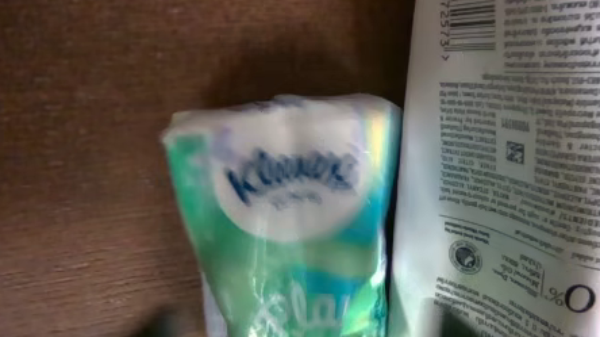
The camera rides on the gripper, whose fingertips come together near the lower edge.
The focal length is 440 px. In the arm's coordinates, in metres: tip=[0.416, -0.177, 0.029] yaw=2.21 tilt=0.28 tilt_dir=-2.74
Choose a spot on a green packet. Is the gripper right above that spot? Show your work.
Green packet: at (284, 163)
Where the gripper would land: (303, 320)
Offset right in the picture ~ -0.005 m
Offset up in the picture ~ 0.035 m
Picture right, in the arm's axes = (cos(yaw), sin(yaw)) = (cos(2.21), sin(2.21)) = (-0.597, 0.803)
Picture up, in the arm's axes = (-sin(yaw), cos(yaw)) = (-0.803, -0.597)
Move = offset right * picture right + offset up * picture up = -0.005 * (-0.597, 0.803) + 0.035 * (-0.803, -0.597) = (-0.025, -0.025) m
Goal = tip + move = (0.416, -0.177) + (-0.025, -0.025) = (0.391, -0.202) m
Distance to move = sqrt((-0.025)**2 + (-0.025)**2) = 0.035 m
Lined up (within 0.02 m)? 0.035 >= 0.02, so no
